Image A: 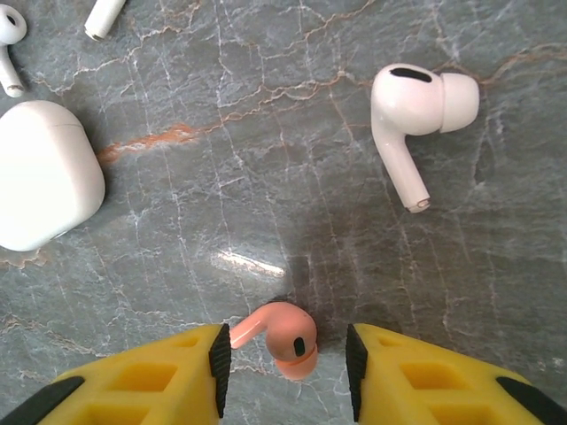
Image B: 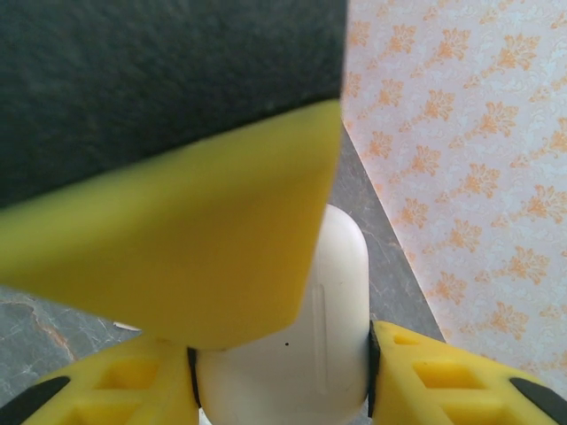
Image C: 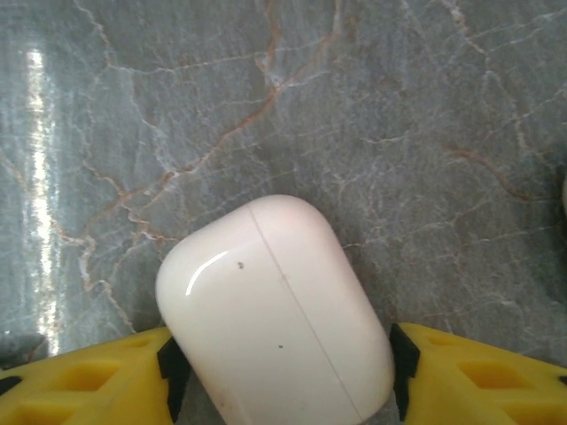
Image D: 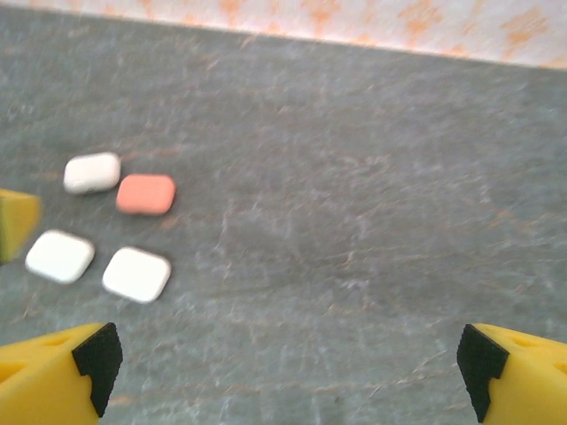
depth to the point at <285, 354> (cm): 30.6
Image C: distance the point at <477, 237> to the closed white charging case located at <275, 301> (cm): 6.3
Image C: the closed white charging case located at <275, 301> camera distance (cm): 7.6
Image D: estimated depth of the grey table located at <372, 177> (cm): 40.0
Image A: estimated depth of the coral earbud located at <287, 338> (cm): 9.5
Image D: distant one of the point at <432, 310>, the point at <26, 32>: point at <26, 32>
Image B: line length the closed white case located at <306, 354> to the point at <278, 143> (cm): 5.1
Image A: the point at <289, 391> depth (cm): 11.4
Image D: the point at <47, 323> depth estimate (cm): 32.2
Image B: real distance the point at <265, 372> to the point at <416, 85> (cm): 62.6
